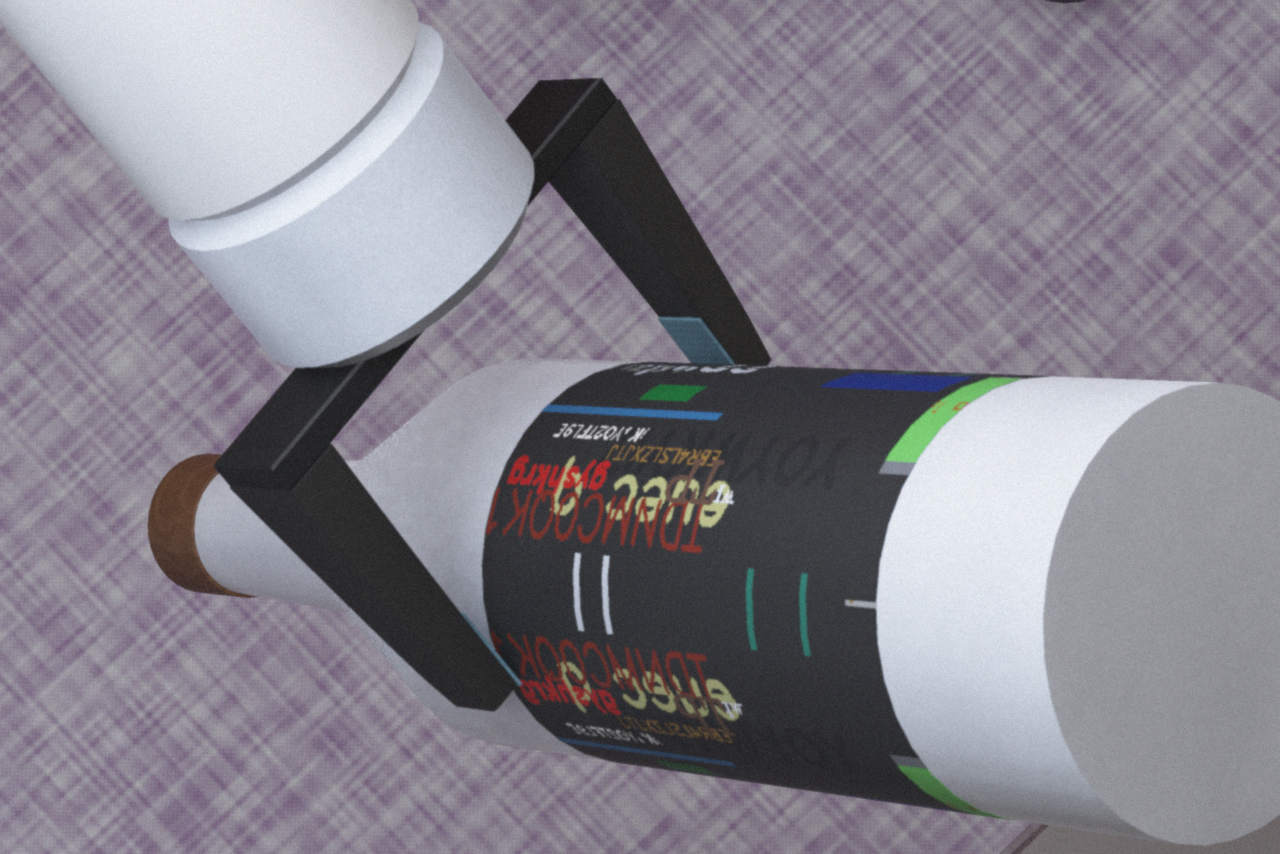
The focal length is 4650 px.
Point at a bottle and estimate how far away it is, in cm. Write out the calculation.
Pixel: (840, 579)
Edges: (709, 775), (725, 364)
Size in pixels = √((725 - 709)² + (775 - 364)²) = 411 px
Real size ≈ 7.5 cm
Distance = focal length · real size / size in pixels = 4650 · 7.5 / 411 = 84.9 cm
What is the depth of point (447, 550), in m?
0.865
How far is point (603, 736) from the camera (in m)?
0.853
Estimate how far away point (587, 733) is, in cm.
85.6
